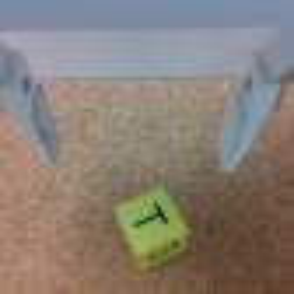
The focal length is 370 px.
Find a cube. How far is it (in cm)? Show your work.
Location: (152, 225)
Edge pixels: (126, 240), (179, 213)
Size in pixels = √((179 − 126)² + (240 − 213)²) = 59 px
Physical size ≈ 3.5 cm
Depth = focal length × physical size ÷ size in pixels = 370 × 3.5 ÷ 59 = 21.9 cm
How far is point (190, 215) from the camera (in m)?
0.26
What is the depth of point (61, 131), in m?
0.29
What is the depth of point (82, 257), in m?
0.24
